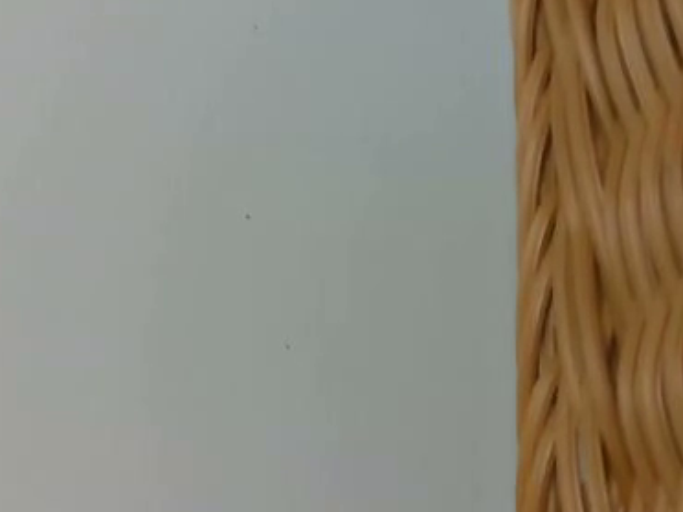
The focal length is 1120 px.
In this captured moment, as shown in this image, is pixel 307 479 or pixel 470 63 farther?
pixel 470 63

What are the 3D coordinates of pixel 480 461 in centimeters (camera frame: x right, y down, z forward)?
(3.6, 5.3, 28.7)

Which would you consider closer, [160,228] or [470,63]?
[160,228]

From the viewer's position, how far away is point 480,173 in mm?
309

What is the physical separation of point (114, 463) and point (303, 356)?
52mm

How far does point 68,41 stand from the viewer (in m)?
0.264

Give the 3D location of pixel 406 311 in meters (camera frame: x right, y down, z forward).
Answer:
(0.017, 0.014, 0.288)

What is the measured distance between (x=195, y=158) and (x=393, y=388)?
7.4 cm

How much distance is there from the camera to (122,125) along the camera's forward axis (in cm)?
26.5

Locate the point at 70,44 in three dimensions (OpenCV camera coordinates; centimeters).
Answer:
(-6.2, -4.8, 26.4)

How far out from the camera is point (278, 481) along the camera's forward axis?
0.849ft

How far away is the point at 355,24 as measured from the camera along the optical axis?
0.992ft

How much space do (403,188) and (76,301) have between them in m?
0.093

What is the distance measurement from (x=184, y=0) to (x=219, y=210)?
52 millimetres

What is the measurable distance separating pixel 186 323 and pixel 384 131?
3.08 inches

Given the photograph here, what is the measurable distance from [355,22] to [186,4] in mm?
47

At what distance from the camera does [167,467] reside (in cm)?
25.0

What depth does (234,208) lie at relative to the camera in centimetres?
27.3

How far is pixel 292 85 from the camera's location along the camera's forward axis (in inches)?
11.39

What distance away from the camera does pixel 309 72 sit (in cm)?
29.3
